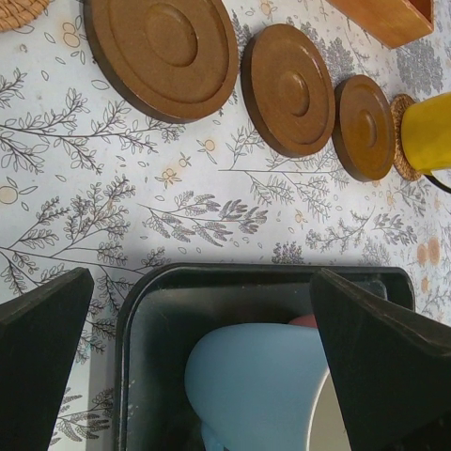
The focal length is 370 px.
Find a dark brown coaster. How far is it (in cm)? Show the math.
Location: (287, 84)
Edge pixels: (266, 28), (308, 154)
Apparent size = √((308 − 266)² + (154 − 28)²) = 133 px
Real size ≈ 10.4 cm
Distance from the camera = focal length × real size ÷ apparent size = 370 × 10.4 ÷ 133 = 28.9 cm
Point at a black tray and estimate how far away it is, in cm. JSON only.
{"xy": [178, 303], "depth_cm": 23.3}
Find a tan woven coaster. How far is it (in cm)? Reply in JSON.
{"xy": [401, 102], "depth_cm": 43.6}
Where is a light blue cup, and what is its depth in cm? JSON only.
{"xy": [259, 389], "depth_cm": 17.3}
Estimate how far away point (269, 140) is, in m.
0.29
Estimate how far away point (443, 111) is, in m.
0.39
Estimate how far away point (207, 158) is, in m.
0.25
